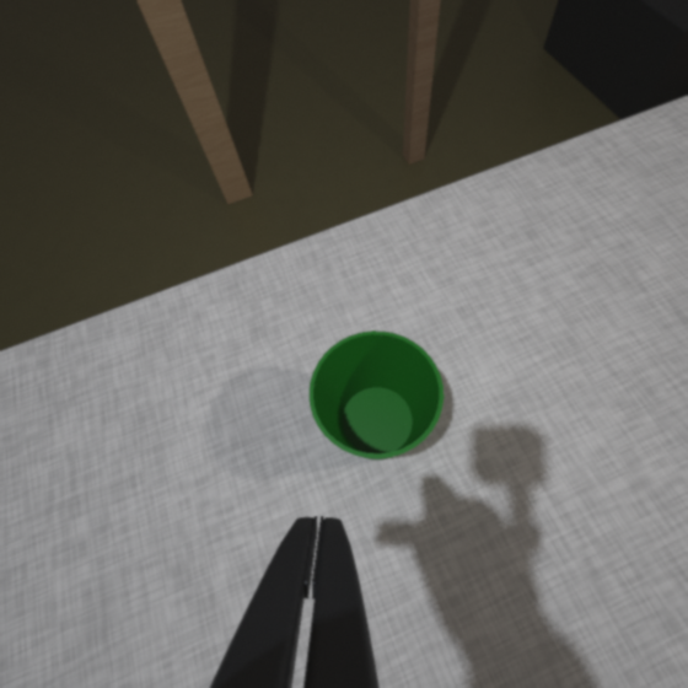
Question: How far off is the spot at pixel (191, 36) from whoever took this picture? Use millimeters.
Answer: 1163 mm

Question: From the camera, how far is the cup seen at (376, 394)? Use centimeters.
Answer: 36.3 cm

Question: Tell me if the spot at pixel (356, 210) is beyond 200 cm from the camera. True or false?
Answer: false

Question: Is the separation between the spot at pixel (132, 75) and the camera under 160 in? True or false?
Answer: true

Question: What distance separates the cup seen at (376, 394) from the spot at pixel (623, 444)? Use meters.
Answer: 0.194 m

